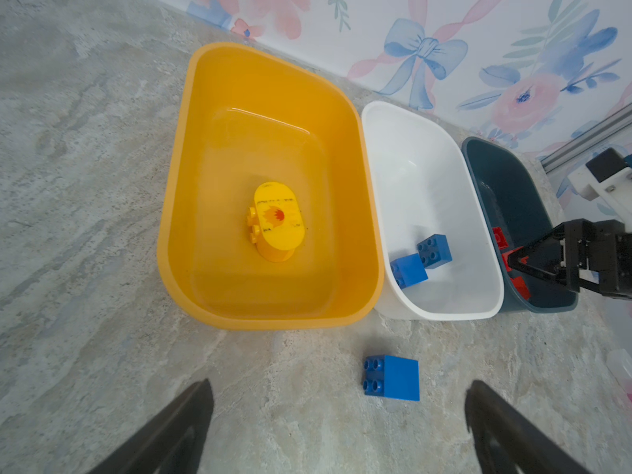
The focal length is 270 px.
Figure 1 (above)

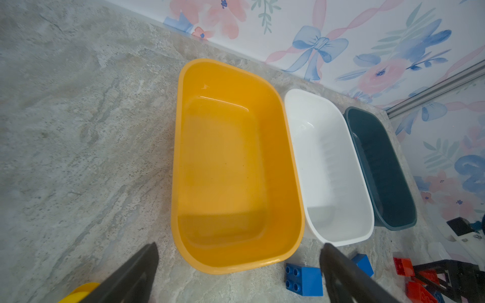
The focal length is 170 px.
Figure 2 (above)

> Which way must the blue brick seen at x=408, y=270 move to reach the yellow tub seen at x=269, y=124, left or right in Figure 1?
left
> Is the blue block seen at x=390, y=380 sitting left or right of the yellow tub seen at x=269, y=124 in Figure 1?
right
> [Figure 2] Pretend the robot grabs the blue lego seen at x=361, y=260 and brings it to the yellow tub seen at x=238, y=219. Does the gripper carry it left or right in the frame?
left
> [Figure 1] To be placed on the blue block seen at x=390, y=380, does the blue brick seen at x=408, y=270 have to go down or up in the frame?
down
